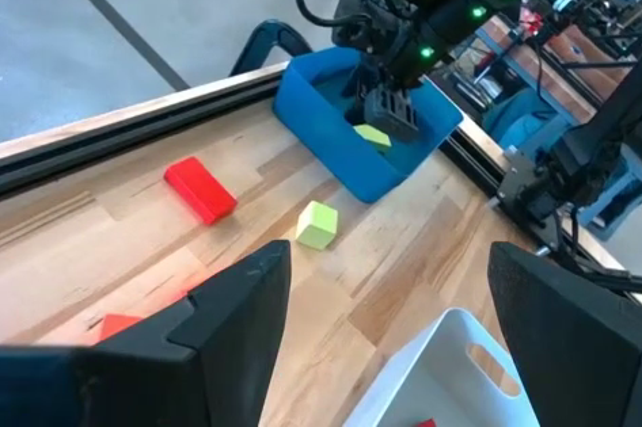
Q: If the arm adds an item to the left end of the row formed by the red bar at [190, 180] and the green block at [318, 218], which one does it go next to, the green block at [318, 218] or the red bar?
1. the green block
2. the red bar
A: 2
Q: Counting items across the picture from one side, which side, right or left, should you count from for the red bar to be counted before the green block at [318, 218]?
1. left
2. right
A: 1
